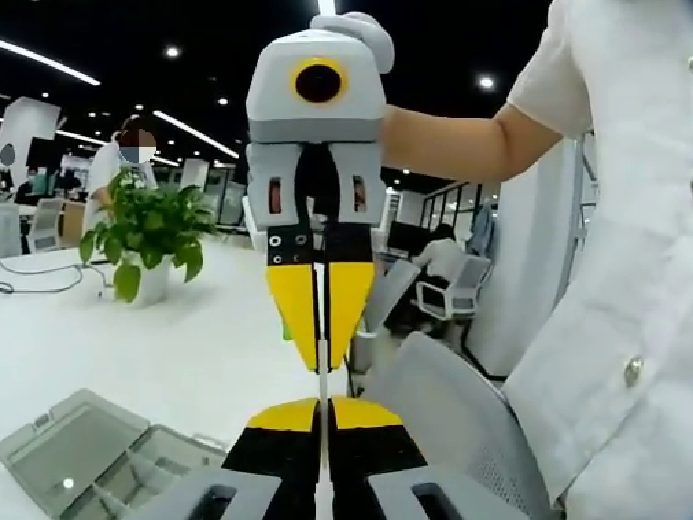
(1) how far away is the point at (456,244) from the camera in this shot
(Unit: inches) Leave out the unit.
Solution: 98.5
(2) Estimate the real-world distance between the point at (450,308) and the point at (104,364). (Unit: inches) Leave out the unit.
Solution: 94.8
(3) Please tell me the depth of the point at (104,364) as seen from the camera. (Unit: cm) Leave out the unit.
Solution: 30.1
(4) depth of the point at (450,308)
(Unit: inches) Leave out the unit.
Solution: 92.1
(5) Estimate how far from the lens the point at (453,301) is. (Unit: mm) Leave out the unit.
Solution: 2352
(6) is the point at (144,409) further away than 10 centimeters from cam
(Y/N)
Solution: Y
